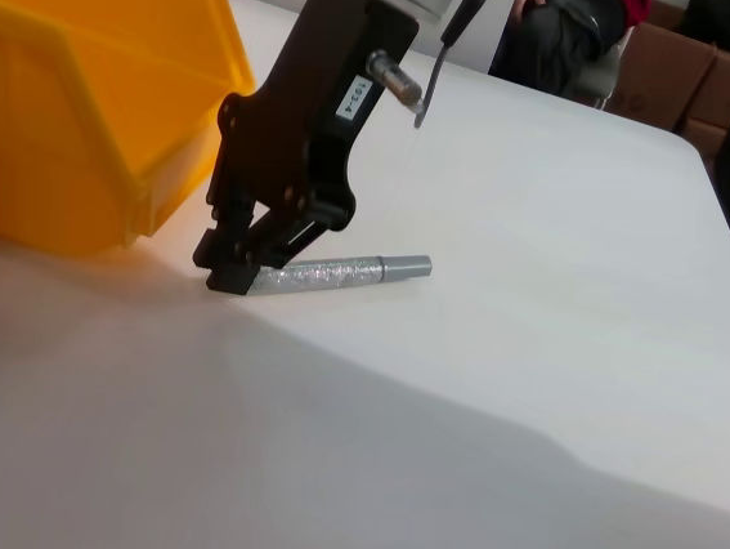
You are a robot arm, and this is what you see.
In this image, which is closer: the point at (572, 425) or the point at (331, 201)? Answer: the point at (331, 201)
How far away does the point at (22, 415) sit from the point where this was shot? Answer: 29.8 cm
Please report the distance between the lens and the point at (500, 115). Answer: 64.3 cm
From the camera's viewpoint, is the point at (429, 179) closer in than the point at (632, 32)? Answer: yes
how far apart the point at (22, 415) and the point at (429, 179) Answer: 30.8 cm
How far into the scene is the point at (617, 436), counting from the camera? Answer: 37.3 cm
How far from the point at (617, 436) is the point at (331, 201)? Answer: 18.3 cm
